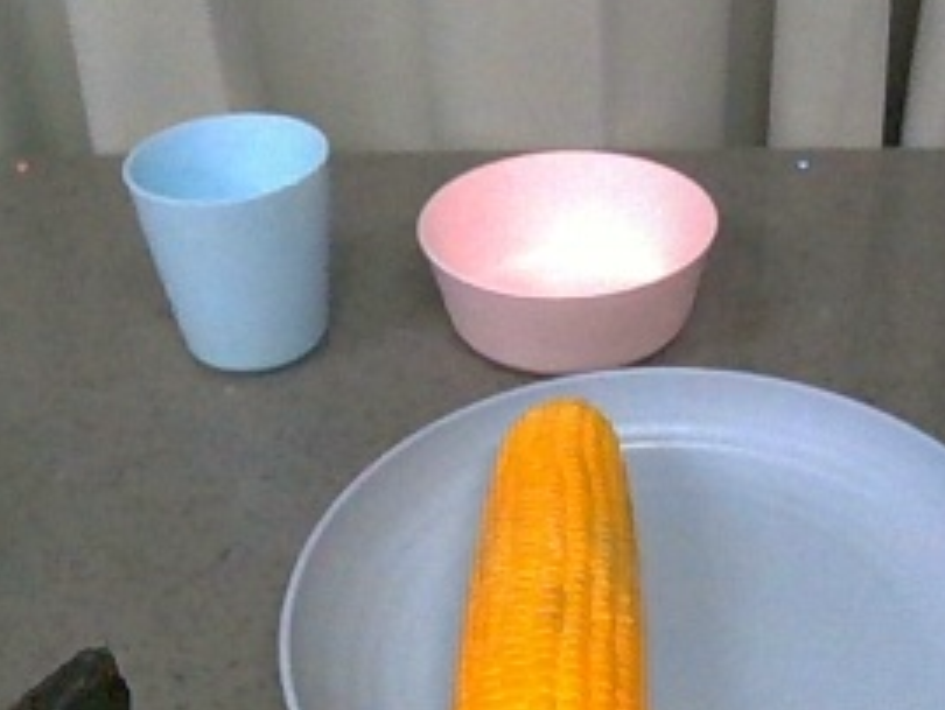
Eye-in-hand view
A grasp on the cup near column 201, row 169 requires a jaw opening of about 2.5 inches.
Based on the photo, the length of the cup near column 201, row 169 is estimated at 3.9 inches.
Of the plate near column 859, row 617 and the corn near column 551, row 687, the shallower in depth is the corn.
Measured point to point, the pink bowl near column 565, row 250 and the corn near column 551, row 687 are 11.2 inches apart.
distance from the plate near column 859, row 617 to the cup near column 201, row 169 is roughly 12.0 inches
